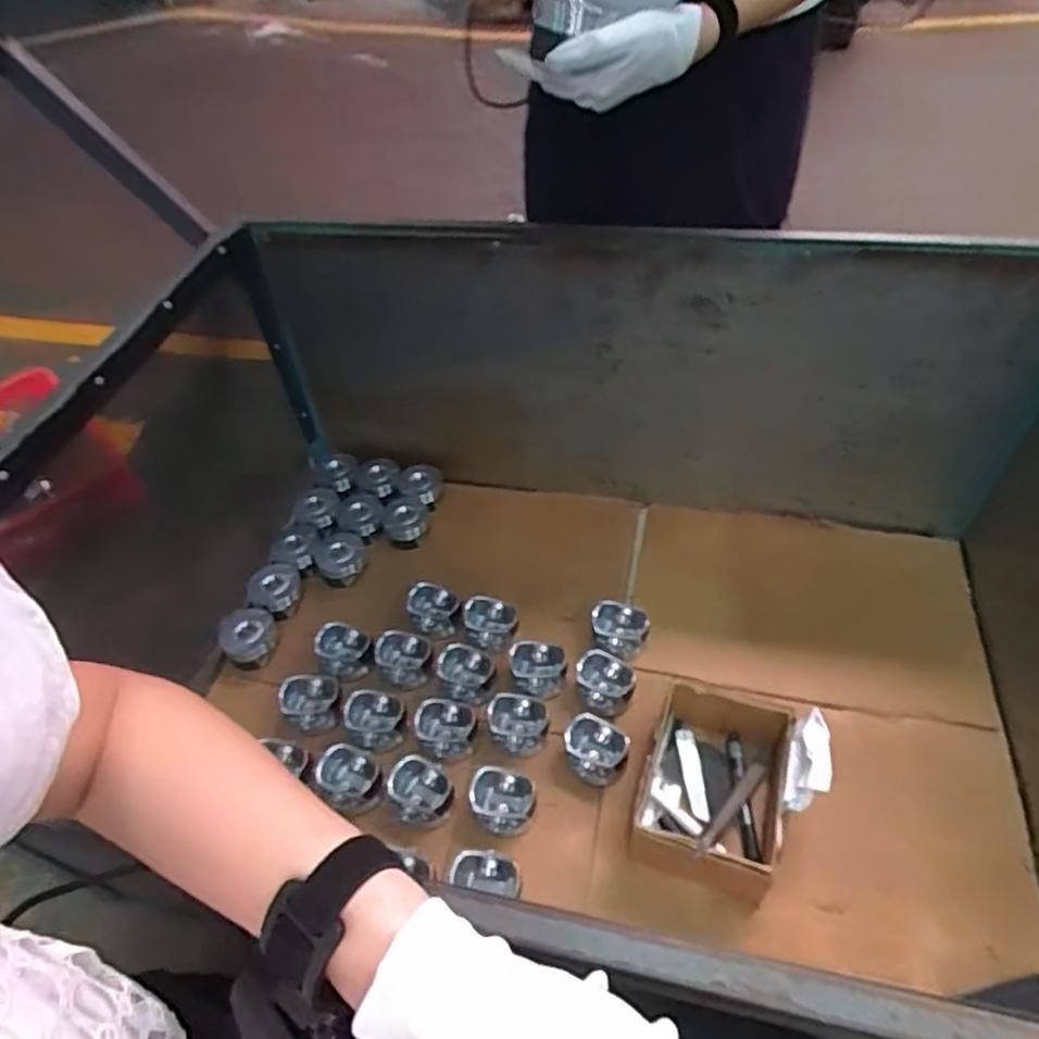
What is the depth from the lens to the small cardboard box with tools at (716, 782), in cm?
84.9
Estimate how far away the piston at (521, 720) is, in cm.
94.3
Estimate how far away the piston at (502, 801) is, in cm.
87.1
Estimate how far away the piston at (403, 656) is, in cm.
101.6
